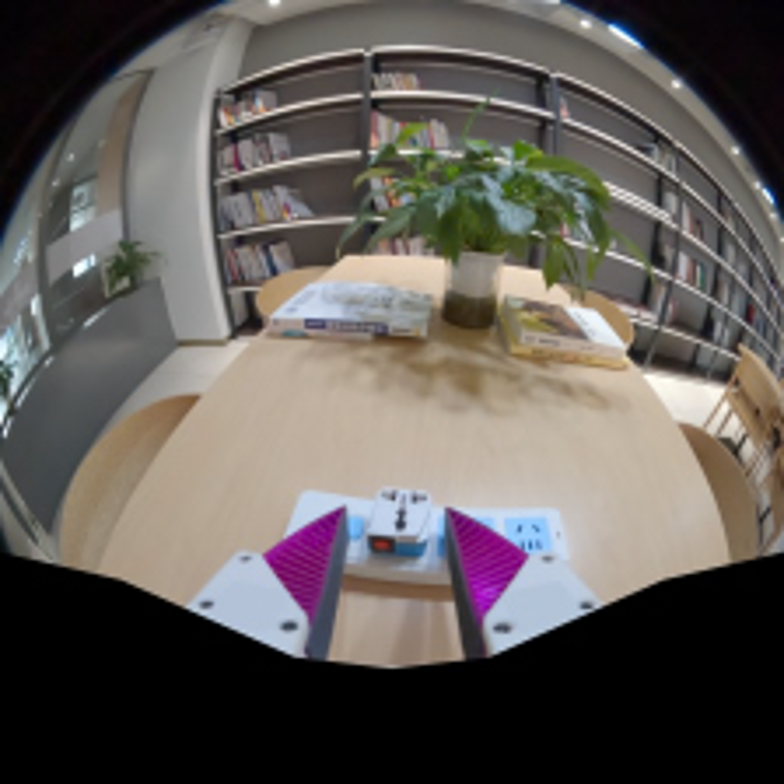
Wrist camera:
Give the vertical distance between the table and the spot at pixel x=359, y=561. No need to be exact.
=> 0.03m
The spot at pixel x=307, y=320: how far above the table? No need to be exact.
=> 0.03m
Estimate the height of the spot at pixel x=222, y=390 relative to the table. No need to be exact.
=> 0.00m
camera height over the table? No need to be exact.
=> 0.22m
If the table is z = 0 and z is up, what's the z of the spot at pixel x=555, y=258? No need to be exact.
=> 0.15m
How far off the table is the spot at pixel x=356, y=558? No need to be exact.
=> 0.03m
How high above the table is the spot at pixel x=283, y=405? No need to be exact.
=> 0.00m
